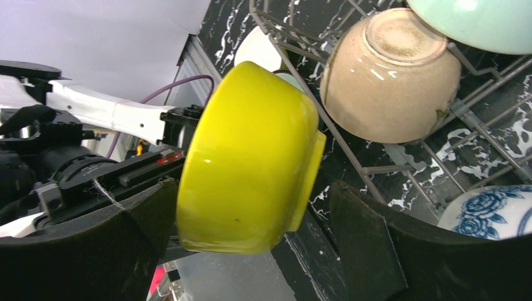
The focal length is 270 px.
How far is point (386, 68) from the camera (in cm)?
19.7
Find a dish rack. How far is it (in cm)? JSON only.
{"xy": [300, 37], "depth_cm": 33.3}
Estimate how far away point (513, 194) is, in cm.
16.4
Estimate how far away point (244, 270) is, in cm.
54.0
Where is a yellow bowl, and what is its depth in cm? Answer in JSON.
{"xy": [255, 153], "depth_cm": 11.2}
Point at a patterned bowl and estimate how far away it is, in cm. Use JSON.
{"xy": [488, 213], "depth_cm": 16.2}
